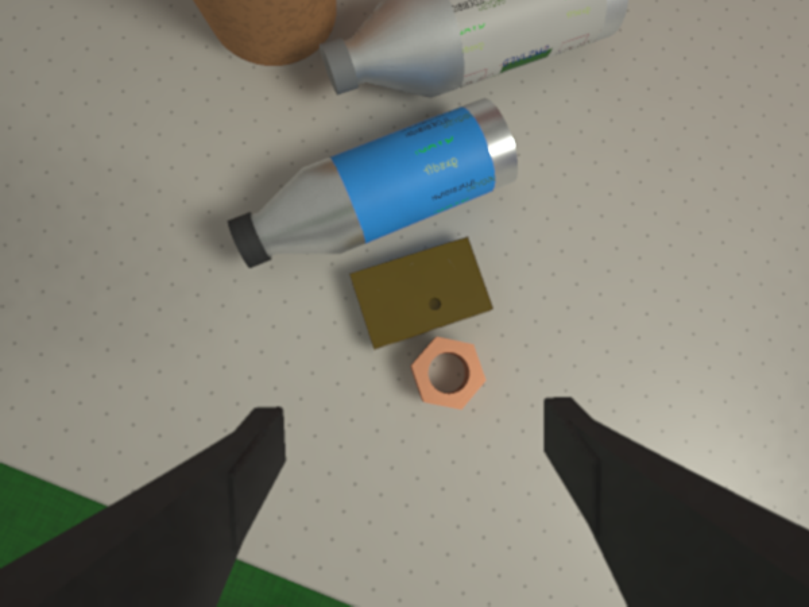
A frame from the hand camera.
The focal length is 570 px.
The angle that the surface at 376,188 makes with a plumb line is 75°.
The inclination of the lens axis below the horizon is 83°.
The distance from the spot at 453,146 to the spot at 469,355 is 0.12 meters.
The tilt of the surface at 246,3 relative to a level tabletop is 88°.
